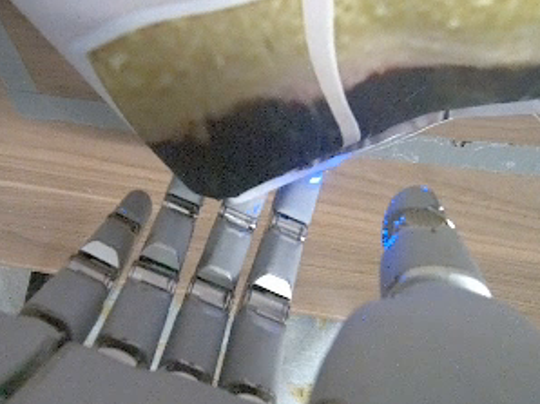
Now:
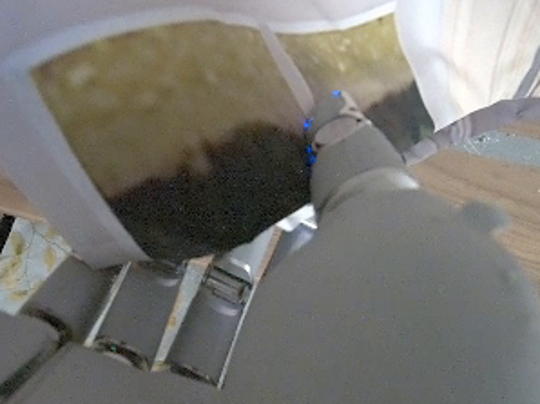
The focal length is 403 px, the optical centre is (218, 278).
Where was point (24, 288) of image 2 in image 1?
hidden
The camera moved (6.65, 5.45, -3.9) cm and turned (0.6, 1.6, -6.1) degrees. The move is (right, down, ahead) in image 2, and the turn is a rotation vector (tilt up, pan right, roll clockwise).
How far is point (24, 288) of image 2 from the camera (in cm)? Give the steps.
Same point in image 1: hidden, so can't triangulate
Depth by eye ≈ 50.0 cm
